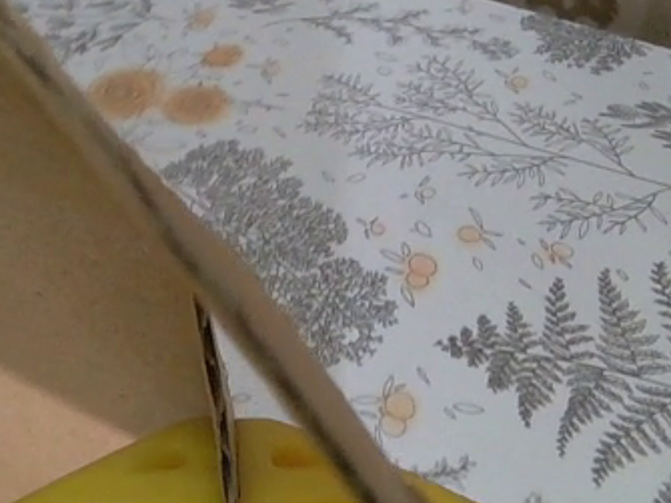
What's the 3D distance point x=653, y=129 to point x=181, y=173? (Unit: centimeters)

20.6 centimetres

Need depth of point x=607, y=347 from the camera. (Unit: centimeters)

28.9 centimetres

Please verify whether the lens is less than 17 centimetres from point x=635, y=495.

No

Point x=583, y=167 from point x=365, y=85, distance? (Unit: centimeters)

10.6 centimetres

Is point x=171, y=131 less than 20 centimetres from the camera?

No

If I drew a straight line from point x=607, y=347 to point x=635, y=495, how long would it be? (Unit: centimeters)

5.1 centimetres

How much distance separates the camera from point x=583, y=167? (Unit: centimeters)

34.1 centimetres

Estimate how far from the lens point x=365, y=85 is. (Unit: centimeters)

38.0 centimetres

